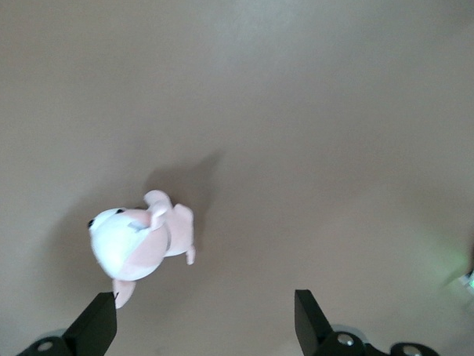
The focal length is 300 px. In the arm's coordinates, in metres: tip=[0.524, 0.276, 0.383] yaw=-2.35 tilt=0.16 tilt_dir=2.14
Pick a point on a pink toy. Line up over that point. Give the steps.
Pink toy: at (132, 240)
Going straight down, the gripper lands at: (224, 159)
Gap right in the image ≈ -0.121 m
Gap up in the image ≈ -0.077 m
Image right, in the arm's axes = (cos(yaw), sin(yaw)) = (cos(-2.35), sin(-2.35)) = (-0.703, -0.711)
Image up, in the arm's axes = (-sin(yaw), cos(yaw)) = (0.711, -0.703)
Move = gap right · image right + gap up · image up = -0.121 · (-0.703, -0.711) + (-0.077) · (0.711, -0.703) = (0.030, 0.140) m
New position = tip + move = (0.524, 0.276) + (0.030, 0.140) = (0.554, 0.416) m
Length of the move = √(0.030² + 0.140²) = 0.143 m
Already lined up (within 0.02 m)? 0.143 ≥ 0.02, so no
